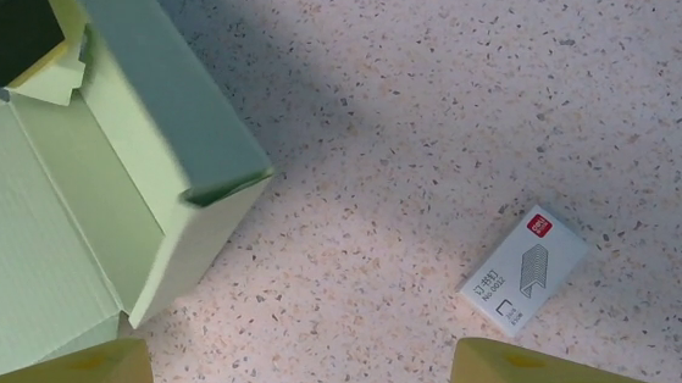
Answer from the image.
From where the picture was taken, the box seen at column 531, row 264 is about 21.2 cm away.
